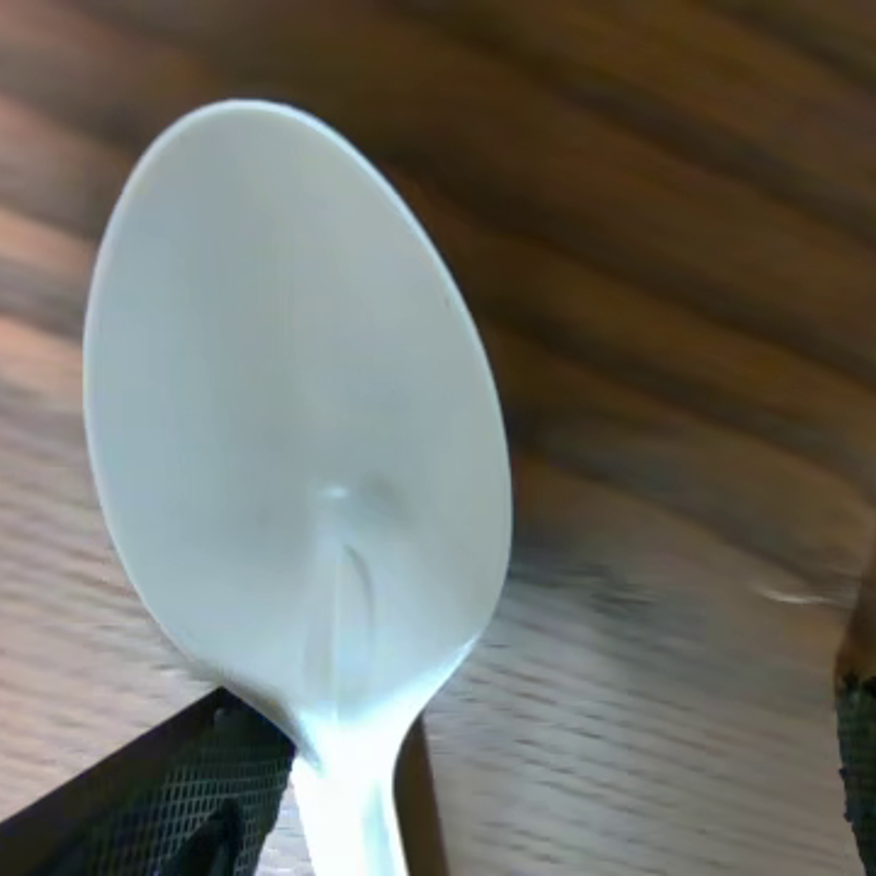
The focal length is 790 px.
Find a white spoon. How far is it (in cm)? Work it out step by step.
Location: (298, 441)
Opposite edges: (112, 537), (501, 440)
Size in pixels = sqrt((501 - 112)^2 + (537 - 440)^2) = 401 px
Physical size: about 4.4 cm
Distance from the camera = focal length * physical size / size in pixels = 790 * 4.4 / 401 = 8.7 cm
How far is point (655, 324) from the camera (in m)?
0.078
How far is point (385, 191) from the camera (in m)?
0.071
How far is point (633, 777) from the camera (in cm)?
10.3
